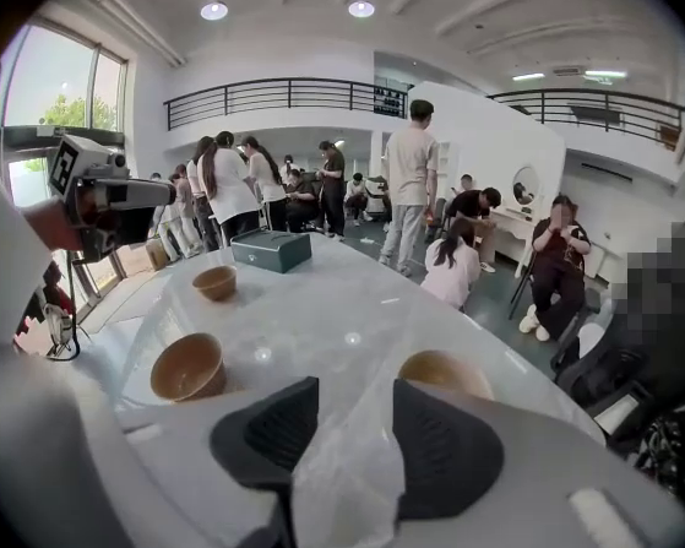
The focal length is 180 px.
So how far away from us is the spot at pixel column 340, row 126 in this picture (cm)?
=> Looks like 407 cm.
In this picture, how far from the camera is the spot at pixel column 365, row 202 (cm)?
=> Depth: 417 cm.
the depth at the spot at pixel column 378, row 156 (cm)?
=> It's about 457 cm away.
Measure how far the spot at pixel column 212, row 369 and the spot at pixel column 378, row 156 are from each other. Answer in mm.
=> It comes to 5602 mm.
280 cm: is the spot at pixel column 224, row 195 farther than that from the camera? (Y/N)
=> N.
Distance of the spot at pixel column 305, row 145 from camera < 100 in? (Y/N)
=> N.
